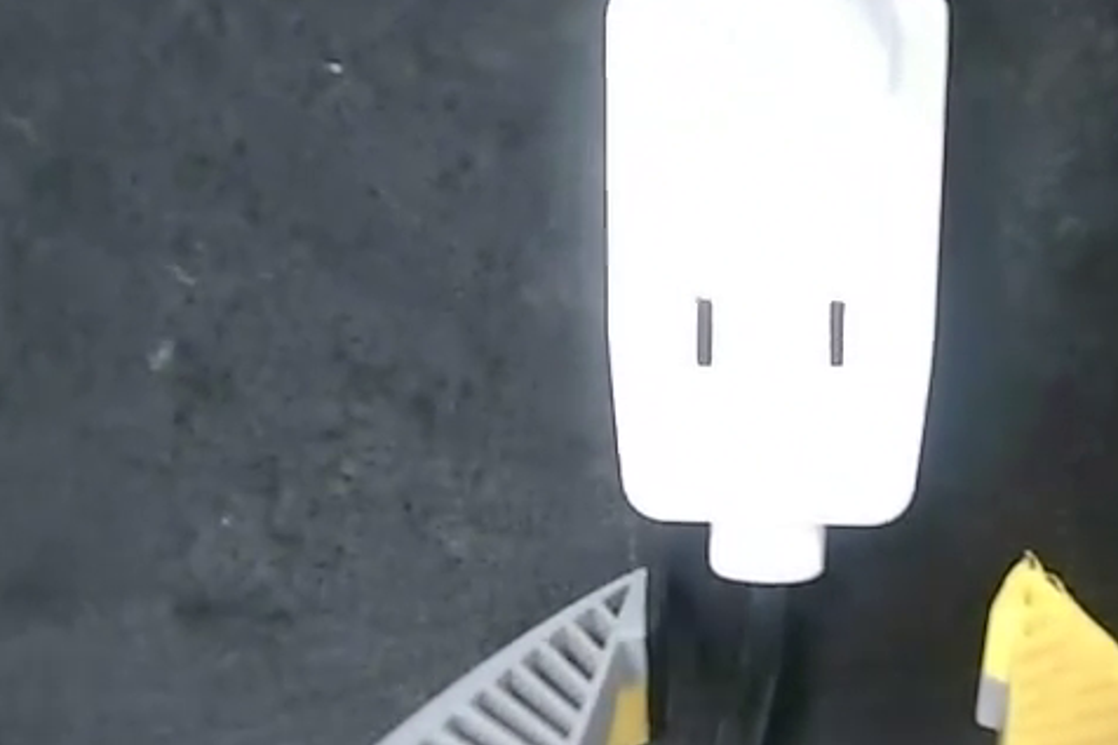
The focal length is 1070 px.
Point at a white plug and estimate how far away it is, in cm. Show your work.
Location: (776, 55)
Edge pixels: (609, 236), (938, 236)
Apparent size = 938 - 609 = 329 px
Actual size ≈ 2.8 cm
Depth = focal length · actual size / apparent size = 1070 · 2.8 / 329 = 9.1 cm
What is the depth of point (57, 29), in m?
0.112
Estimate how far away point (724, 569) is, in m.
0.104
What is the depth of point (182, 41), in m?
0.111
